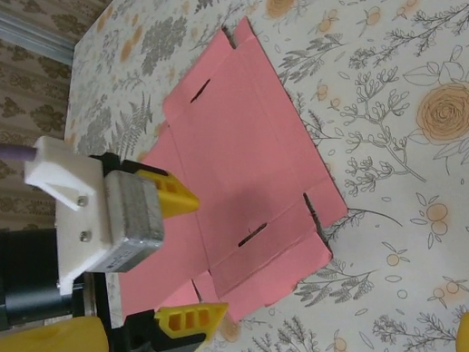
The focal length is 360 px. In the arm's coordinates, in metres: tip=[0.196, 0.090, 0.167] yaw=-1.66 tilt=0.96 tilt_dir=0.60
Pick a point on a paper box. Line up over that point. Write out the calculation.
Paper box: pixel (235, 141)
Spot straight below the gripper: (460, 301)
Gap right in the image ≈ -0.193 m
Gap up in the image ≈ 0.155 m
Image right, in the arm's axes = (cos(yaw), sin(yaw)) = (cos(-1.66), sin(-1.66)) = (-0.089, -0.996)
Image up, in the arm's axes = (-sin(yaw), cos(yaw)) = (0.996, -0.089)
Move = gap right * image right + gap up * image up = -0.193 * (-0.089, -0.996) + 0.155 * (0.996, -0.089) = (0.172, 0.178) m
Goal = tip + move = (0.196, 0.090) + (0.172, 0.178) = (0.368, 0.268) m
Length of the move = sqrt(0.172^2 + 0.178^2) = 0.248 m
Lined up already (within 0.02 m)? 0.248 >= 0.02, so no
